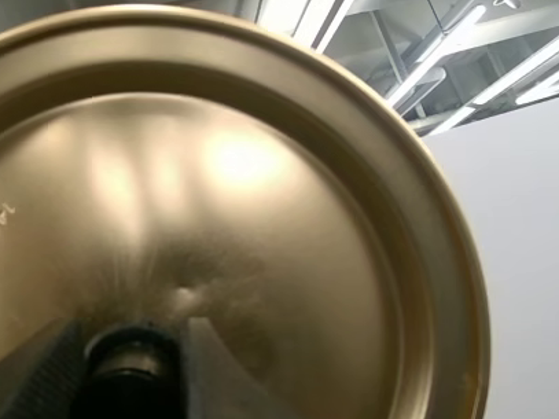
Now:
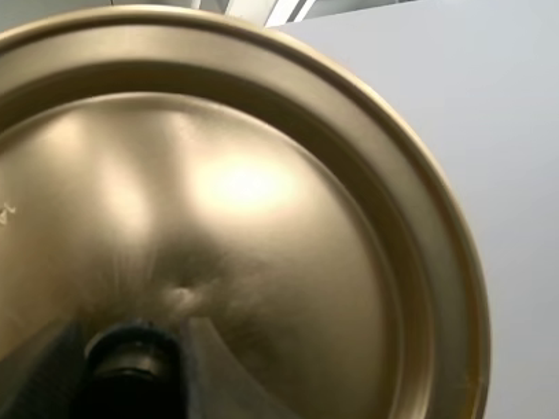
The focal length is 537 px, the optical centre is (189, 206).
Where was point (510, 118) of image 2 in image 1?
[539, 247]
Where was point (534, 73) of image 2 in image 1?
[557, 198]
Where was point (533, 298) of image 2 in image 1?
out of view
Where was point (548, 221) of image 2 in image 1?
out of view
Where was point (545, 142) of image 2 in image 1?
out of view
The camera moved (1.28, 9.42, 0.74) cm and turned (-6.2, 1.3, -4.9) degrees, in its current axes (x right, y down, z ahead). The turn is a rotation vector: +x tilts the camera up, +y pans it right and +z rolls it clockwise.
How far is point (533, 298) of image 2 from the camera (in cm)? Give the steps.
Match in image 1: out of view, so can't triangulate
Depth by eye ≈ 48.6 cm
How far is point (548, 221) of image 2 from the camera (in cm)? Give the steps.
Match in image 1: out of view, so can't triangulate
Depth by eye ≈ 49.3 cm
